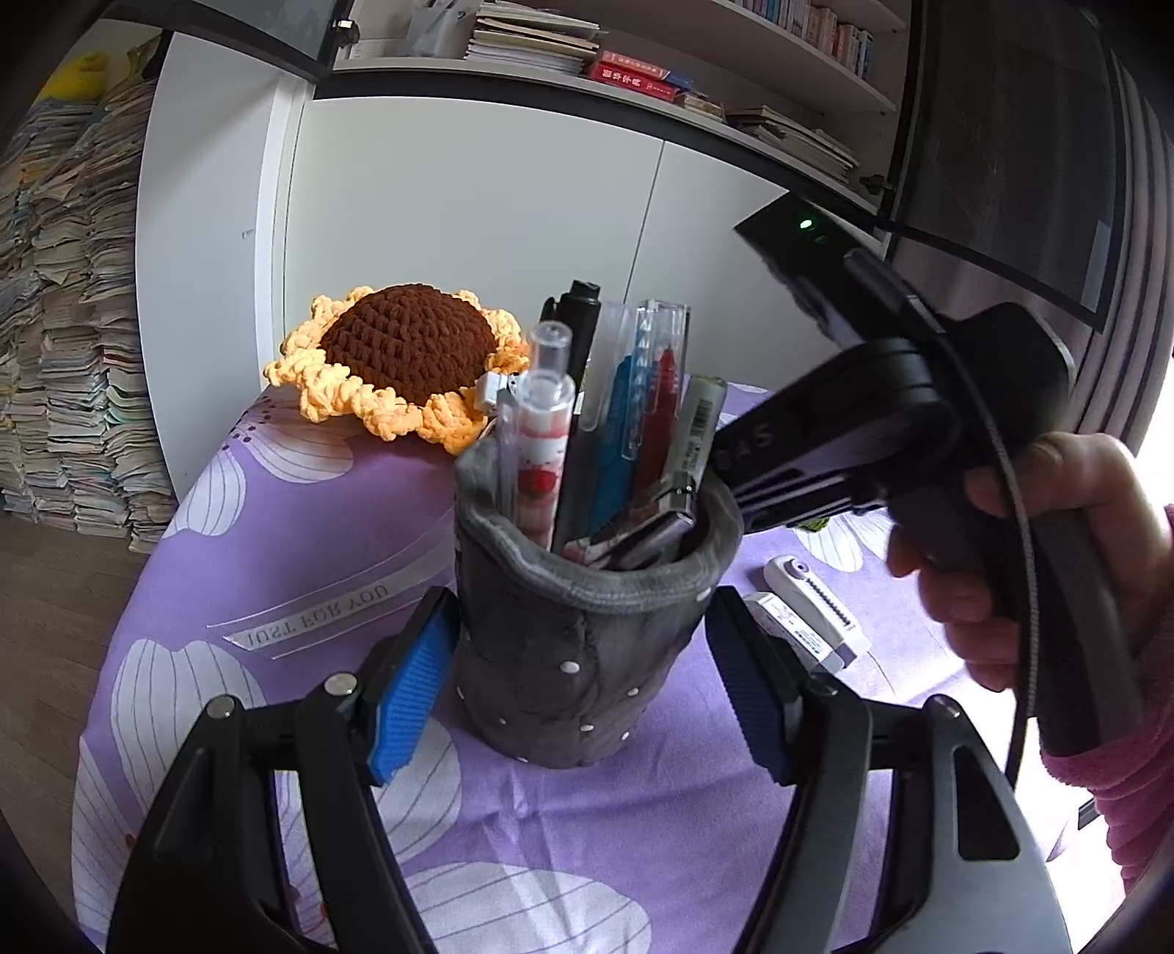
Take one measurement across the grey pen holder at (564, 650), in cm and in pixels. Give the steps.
True size ≈ 5.5 cm
Edge pixels: (458, 593), (692, 631)
Size in the image = √((692 − 458)² + (631 − 593)²) = 237 px
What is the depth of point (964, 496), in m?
0.09
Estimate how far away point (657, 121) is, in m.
0.51
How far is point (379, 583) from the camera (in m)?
0.18
